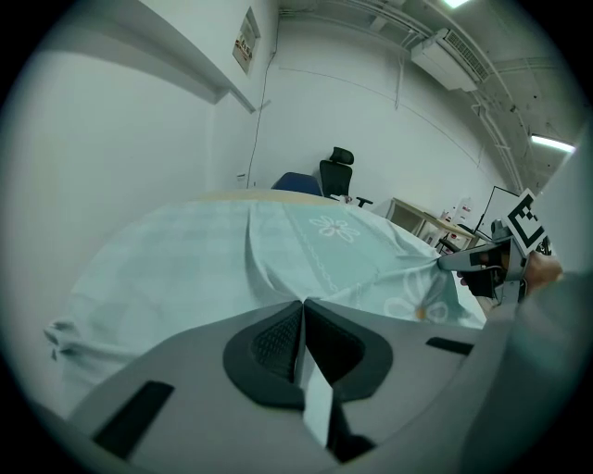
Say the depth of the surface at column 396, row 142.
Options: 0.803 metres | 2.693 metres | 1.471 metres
1.471 metres
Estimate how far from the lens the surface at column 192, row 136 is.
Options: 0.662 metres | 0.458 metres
0.662 metres
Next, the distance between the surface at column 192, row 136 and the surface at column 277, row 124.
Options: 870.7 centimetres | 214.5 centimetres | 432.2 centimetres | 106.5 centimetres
106.5 centimetres
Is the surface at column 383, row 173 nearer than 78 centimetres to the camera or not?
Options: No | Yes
No
